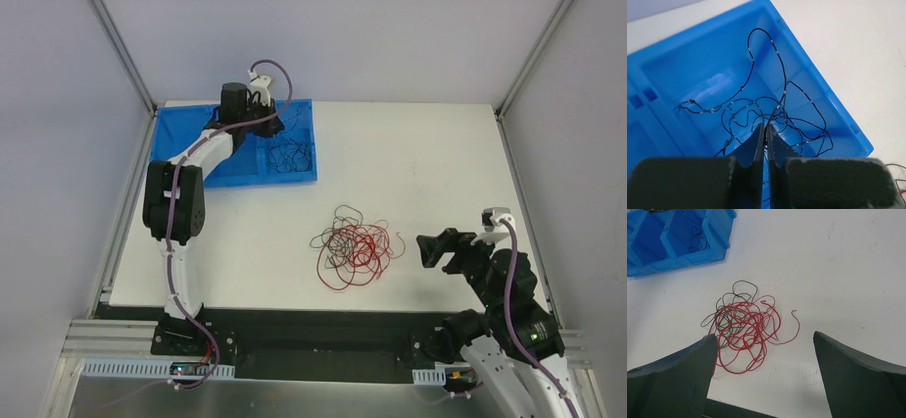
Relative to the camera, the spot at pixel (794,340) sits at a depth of 35.0 centimetres.
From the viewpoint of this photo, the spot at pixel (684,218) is 54.4 centimetres away.
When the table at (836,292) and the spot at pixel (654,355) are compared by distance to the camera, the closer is the table at (836,292).
